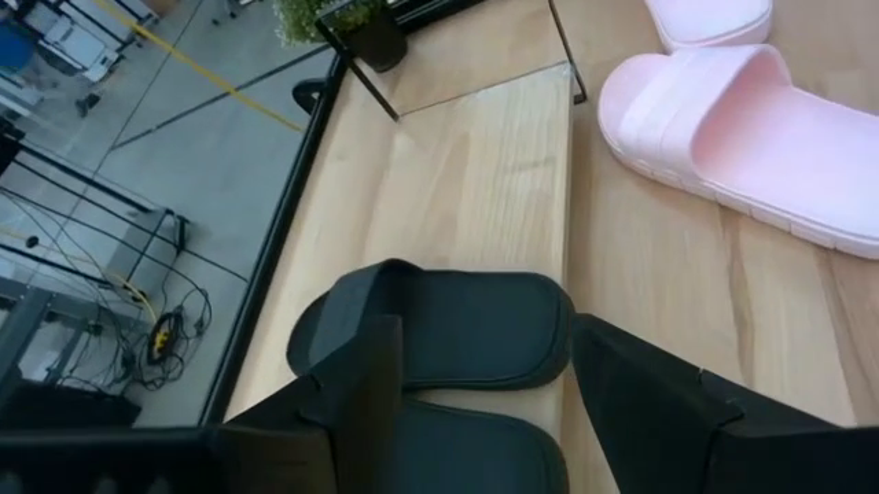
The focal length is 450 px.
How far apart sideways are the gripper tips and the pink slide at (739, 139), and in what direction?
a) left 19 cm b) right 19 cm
b
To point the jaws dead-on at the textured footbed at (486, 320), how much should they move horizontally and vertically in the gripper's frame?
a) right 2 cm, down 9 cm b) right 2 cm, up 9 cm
a
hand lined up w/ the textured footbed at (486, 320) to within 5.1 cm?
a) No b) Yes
a
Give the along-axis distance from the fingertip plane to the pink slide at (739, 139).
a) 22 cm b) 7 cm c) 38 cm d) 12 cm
a
